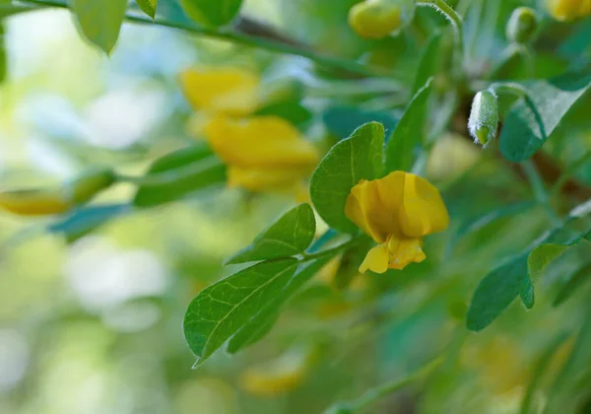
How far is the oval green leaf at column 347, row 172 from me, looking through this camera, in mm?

Close to 158 mm.

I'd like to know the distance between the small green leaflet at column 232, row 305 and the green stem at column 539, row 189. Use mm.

I get 74 mm.

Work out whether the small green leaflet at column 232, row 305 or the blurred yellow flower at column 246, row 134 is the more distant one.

The blurred yellow flower is deeper.

